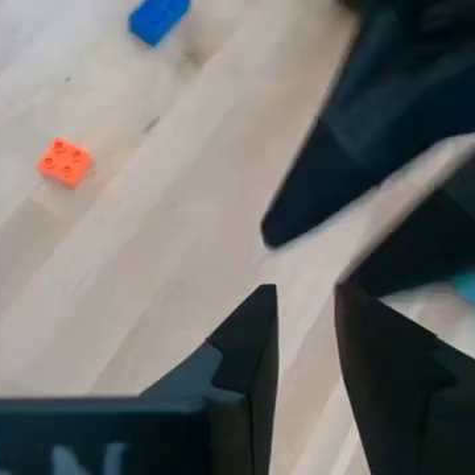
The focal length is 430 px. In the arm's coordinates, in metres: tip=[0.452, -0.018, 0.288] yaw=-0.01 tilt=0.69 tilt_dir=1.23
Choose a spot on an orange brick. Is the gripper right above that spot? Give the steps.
Orange brick: at (63, 164)
Spot straight below the gripper: (188, 346)
Offset right in the picture ≈ -0.119 m
Offset up in the picture ≈ 0.151 m
Picture right, in the arm's axes = (cos(yaw), sin(yaw)) = (cos(-0.01), sin(-0.01)) = (1.000, -0.010)
Picture up, in the arm's axes = (-sin(yaw), cos(yaw)) = (0.010, 1.000)
Move = offset right × picture right + offset up × picture up = -0.119 × (1.000, -0.010) + 0.151 × (0.010, 1.000) = (-0.117, 0.152) m
New position = tip + move = (0.452, -0.018) + (-0.117, 0.152) = (0.335, 0.134) m
Distance to move = √((-0.117)² + 0.152²) = 0.192 m
Lined up (within 0.02 m)? 0.192 ≥ 0.02, so no
